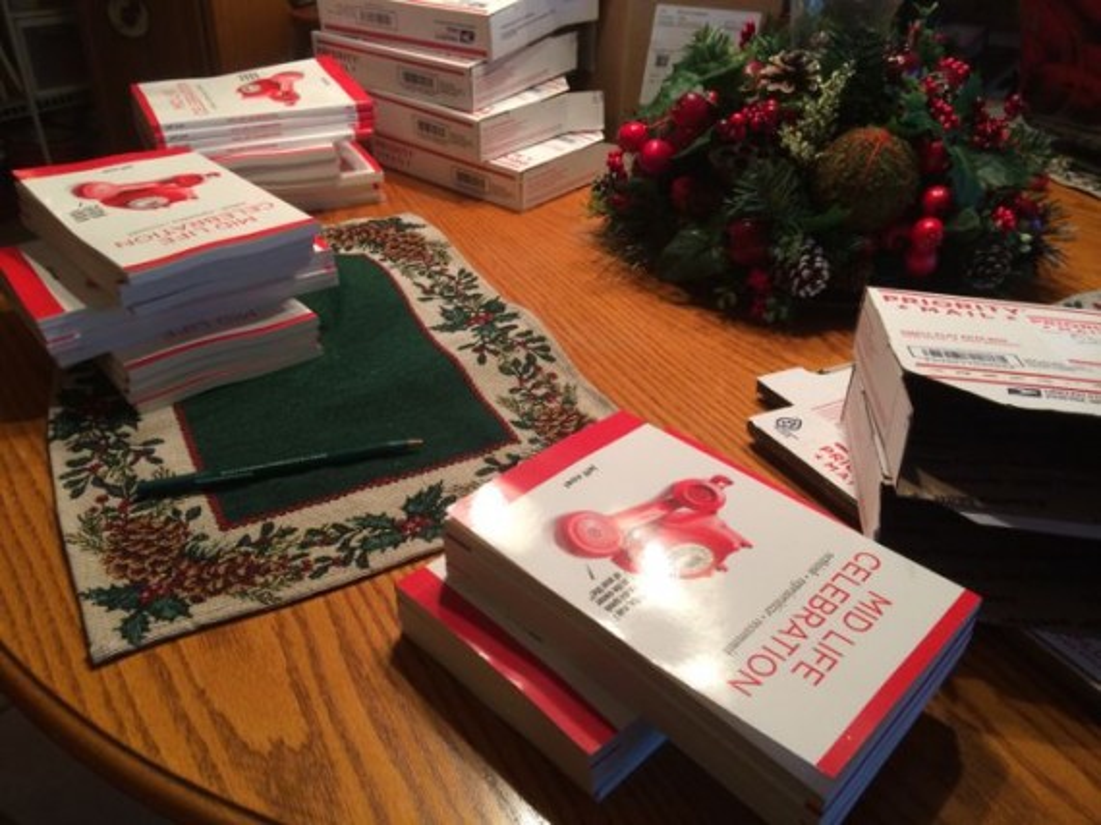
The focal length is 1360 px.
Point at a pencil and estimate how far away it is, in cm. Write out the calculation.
Pixel: (273, 470)
Edges: (138, 493), (423, 443)
Size in the image = √((423 - 138)² + (493 - 443)²) = 289 px
Real size ≈ 16.0 cm
Distance = focal length · real size / size in the image = 1360 · 16.0 / 289 = 75.3 cm
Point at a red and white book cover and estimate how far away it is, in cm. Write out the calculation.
Pixel: (717, 605)
Edges: (485, 485), (918, 706)
Size in the image = √((918 - 485)² + (706 - 485)²) = 486 px
Real size ≈ 22.0 cm
Distance = focal length · real size / size in the image = 1360 · 22.0 / 486 = 61.6 cm
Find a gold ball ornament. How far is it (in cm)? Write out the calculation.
Pixel: (868, 176)
Edges: (818, 163), (918, 192)
Size in the image = √((918 - 818)² + (192 - 163)²) = 104 px
Real size ≈ 6.7 cm
Distance = focal length · real size / size in the image = 1360 · 6.7 / 104 = 87.6 cm
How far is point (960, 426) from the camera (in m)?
0.713
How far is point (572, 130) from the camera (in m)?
1.176
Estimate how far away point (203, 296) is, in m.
0.820
